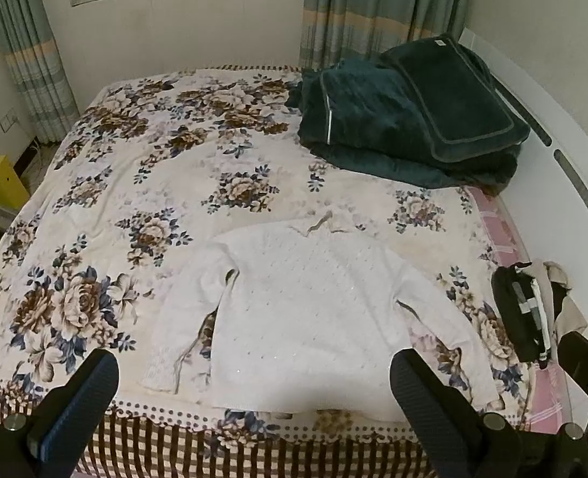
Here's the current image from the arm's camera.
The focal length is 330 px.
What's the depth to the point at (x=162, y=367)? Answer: 54.9 cm
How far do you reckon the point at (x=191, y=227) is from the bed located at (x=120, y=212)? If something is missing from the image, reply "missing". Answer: 20.9 cm
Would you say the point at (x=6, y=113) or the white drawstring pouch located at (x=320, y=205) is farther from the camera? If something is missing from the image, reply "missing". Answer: missing
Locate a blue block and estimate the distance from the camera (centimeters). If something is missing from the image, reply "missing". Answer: missing
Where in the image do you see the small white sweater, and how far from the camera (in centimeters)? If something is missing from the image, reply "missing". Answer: (x=304, y=315), 65.1 cm
